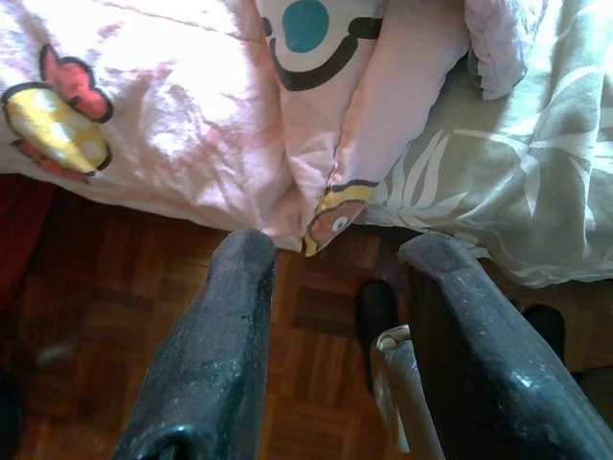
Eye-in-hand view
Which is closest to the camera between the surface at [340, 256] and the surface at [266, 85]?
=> The surface at [266, 85].
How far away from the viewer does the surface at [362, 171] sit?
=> 8.2in.
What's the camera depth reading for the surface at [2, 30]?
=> 8.8in.
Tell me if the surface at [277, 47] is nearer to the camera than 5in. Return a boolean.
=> False
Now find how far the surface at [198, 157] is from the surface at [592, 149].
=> 9.2in.
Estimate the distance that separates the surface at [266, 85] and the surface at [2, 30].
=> 6.2in.
